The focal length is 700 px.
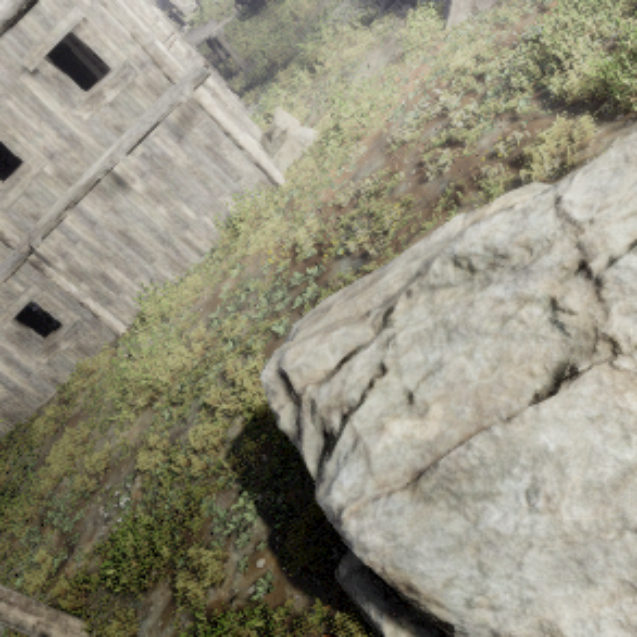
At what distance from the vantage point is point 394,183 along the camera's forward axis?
11.4 metres

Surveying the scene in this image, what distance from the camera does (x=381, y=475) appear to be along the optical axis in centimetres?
532

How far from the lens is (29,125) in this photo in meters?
12.6

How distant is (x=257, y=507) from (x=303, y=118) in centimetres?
980

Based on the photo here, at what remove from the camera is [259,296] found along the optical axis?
11.8 meters

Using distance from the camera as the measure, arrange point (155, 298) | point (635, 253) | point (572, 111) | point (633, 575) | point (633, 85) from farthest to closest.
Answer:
1. point (155, 298)
2. point (572, 111)
3. point (633, 85)
4. point (635, 253)
5. point (633, 575)

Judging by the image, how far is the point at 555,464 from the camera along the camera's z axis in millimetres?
4604

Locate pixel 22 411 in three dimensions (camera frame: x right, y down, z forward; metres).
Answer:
(-6.73, 2.15, 15.14)

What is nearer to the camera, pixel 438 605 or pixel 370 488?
pixel 438 605

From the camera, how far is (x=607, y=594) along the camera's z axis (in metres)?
4.39

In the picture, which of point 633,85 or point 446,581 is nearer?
point 446,581

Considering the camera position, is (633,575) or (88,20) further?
(88,20)

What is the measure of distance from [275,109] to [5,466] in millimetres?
10090

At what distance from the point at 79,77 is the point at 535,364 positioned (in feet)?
41.0

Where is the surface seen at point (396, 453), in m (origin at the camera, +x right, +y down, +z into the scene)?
(0.58, 1.06, 5.34)

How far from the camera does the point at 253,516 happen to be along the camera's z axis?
830 cm

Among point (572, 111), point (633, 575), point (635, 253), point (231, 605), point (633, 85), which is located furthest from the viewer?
point (572, 111)

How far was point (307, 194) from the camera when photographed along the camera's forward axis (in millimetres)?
13261

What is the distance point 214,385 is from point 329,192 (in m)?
4.36

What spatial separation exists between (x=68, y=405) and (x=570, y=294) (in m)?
11.8

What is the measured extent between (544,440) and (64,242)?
37.3 ft

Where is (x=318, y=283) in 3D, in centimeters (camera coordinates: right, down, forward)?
(-4, -49, 1100)

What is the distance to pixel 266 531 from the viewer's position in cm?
804
